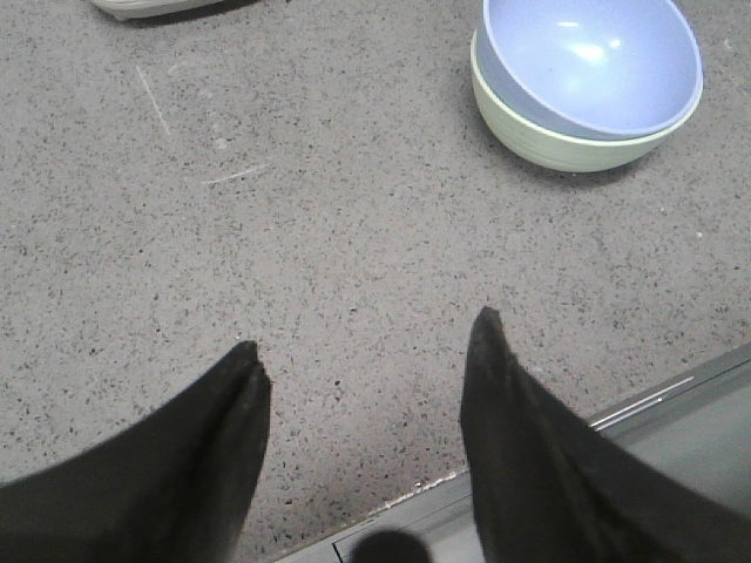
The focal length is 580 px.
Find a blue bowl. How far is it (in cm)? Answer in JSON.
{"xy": [593, 69], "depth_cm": 38.7}
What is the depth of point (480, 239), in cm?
34.1
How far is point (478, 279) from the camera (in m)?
0.328
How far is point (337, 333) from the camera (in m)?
0.310
